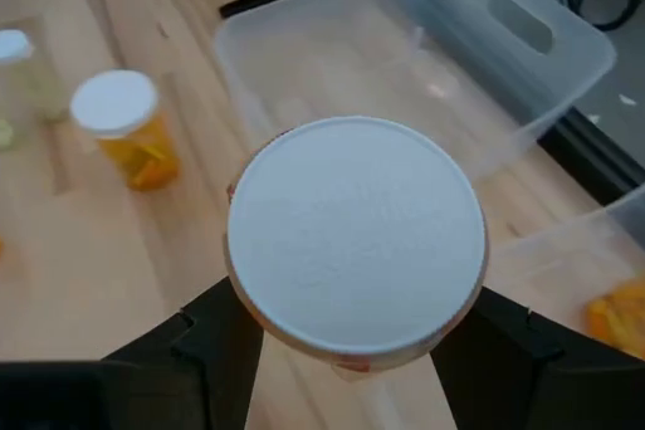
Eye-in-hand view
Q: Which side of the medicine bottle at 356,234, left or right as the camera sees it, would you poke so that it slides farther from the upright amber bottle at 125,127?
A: Left.
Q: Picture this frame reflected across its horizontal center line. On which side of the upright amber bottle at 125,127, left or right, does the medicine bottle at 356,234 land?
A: Right.
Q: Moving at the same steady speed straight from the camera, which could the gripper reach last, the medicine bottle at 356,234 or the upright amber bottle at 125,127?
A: The upright amber bottle.
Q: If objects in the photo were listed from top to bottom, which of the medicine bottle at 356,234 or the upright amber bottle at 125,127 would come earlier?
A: The upright amber bottle.
